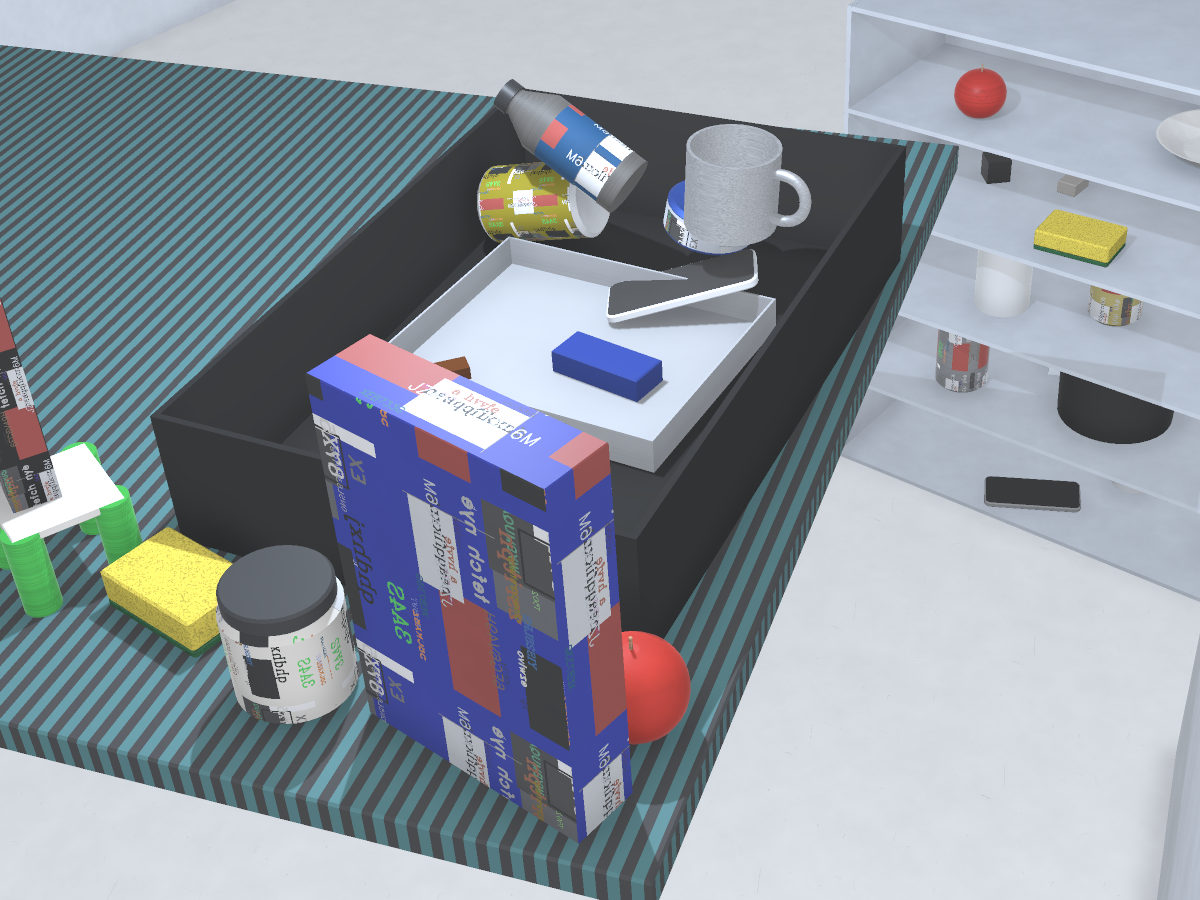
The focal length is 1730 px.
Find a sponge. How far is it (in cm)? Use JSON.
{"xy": [169, 589], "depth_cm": 126.9}
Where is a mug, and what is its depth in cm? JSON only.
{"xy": [737, 192], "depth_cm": 148.9}
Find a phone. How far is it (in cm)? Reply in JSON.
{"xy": [683, 291], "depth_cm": 155.7}
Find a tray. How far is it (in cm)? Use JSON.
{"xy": [568, 299], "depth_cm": 161.4}
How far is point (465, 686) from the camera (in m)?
1.094
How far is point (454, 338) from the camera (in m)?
1.572
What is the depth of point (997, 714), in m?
2.296
